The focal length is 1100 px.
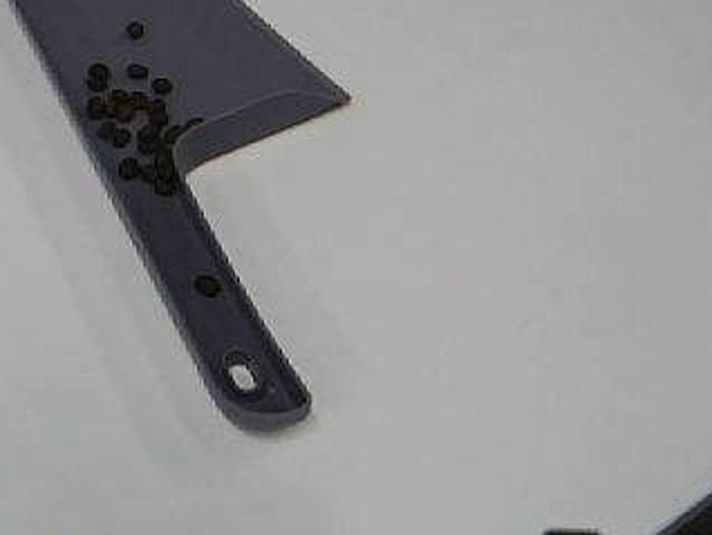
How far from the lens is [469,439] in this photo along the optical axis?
15.08 inches

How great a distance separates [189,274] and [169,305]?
1.9cm

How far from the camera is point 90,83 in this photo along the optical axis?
0.466 meters

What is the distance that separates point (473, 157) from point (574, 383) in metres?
0.108

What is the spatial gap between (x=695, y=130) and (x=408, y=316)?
14.7cm

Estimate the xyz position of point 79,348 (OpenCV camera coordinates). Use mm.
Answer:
(-102, 30, 403)

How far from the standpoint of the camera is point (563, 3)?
50.4 centimetres

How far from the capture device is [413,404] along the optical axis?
0.391 meters

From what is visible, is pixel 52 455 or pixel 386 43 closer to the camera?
pixel 52 455

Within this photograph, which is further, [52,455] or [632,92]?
[632,92]

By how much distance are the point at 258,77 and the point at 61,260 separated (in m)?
0.115

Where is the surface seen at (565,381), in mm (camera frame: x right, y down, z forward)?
(74, 41, 396)

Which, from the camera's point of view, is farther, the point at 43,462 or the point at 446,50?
the point at 446,50

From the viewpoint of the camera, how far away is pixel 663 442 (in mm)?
384

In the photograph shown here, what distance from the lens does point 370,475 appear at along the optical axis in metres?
0.375

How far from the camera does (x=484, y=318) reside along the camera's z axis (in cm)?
41.1

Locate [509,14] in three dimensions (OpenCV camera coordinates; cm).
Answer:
(6.7, -11.1, 50.0)

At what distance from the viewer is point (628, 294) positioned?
418 millimetres

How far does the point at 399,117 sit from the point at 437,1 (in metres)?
0.071

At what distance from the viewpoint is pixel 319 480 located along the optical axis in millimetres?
374

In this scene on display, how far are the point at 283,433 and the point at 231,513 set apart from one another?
35 millimetres
